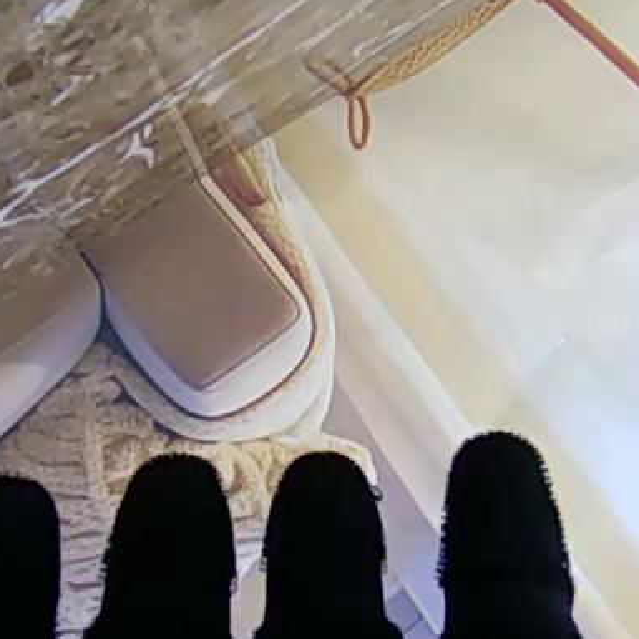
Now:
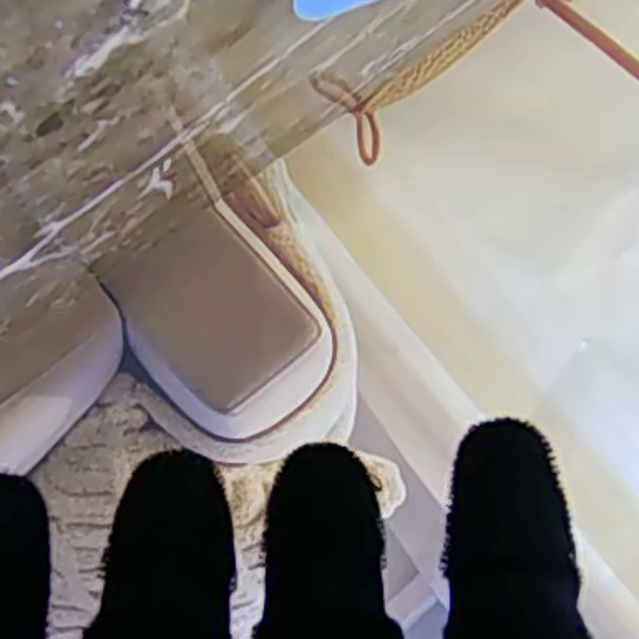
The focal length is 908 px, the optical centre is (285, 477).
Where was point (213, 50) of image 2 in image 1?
[193, 11]
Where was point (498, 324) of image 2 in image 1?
[478, 316]
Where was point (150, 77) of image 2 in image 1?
[126, 33]
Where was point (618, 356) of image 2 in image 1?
[595, 354]
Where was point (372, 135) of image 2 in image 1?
[363, 119]
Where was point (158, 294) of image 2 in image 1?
[137, 266]
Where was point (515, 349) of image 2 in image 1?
[493, 340]
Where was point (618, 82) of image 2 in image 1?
[611, 80]
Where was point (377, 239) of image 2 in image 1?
[362, 224]
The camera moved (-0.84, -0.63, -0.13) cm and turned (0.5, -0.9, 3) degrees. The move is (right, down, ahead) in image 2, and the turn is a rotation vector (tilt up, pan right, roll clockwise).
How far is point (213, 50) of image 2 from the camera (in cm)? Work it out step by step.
In image 1: (193, 11)
Lens distortion: small
Corrected for the turn = (193, 11) rotated by (-0.5, 0.9, -3) degrees = (184, 27)
Shift in x = 184 - 213 = -29 px
Pixels from centre = 184 - 285 = -101 px
Depth = (focal length * move right - pixels from centre * move ahead) / shift = (908 * (-0.84) - (-101) * (-0.13)) / (-29) = (-762.72 - 13.13) / (-29) = -775.85 / (-29) = 26.8 cm
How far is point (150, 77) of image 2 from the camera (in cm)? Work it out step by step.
In image 1: (126, 33)
Lens distortion: small
Corrected for the turn = (126, 33) rotated by (-0.5, 0.9, -3) degrees = (119, 52)
Shift in x = 119 - 150 = -31 px
Pixels from centre = 119 - 285 = -166 px
Depth = (focal length * move right - pixels from centre * move ahead) / shift = (908 * (-0.84) - (-166) * (-0.13)) / (-31) = (-762.72 - 21.58) / (-31) = -784.3 / (-31) = 25.3 cm
